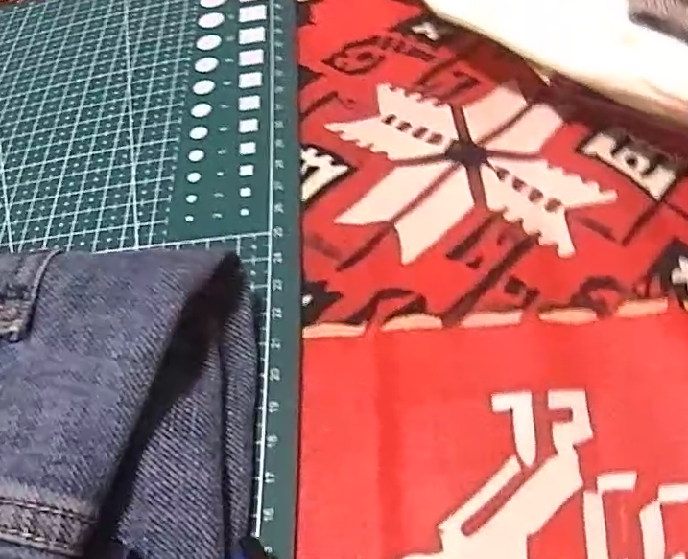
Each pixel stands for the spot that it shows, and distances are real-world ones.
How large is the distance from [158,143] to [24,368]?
118 millimetres

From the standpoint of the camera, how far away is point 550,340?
196mm

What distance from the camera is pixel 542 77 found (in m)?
0.241

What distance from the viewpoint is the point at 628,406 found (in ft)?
0.598

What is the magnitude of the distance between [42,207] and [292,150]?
0.093 m

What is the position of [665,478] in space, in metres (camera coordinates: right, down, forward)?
(0.087, 0.048, 0.170)

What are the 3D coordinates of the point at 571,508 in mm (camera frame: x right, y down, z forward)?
(60, 55, 168)

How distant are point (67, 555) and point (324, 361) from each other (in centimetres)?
8.8

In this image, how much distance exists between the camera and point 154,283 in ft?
0.577

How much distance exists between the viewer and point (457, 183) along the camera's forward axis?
23.0 centimetres

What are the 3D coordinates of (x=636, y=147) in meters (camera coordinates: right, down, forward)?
(0.105, -0.048, 0.235)

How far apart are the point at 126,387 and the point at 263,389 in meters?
0.043

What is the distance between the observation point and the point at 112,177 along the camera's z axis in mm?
249

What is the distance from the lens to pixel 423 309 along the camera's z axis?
8.08 inches

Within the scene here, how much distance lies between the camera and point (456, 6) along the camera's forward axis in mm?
256

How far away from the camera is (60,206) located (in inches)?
9.60

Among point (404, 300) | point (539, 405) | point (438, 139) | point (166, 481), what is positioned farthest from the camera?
point (438, 139)

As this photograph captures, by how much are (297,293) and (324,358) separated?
0.88 inches

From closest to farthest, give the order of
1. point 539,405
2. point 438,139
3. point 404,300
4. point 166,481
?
point 166,481 < point 539,405 < point 404,300 < point 438,139

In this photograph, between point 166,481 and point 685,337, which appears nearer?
point 166,481

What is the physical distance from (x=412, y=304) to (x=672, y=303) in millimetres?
80

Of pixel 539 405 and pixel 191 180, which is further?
pixel 191 180

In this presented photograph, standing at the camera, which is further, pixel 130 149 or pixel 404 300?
pixel 130 149
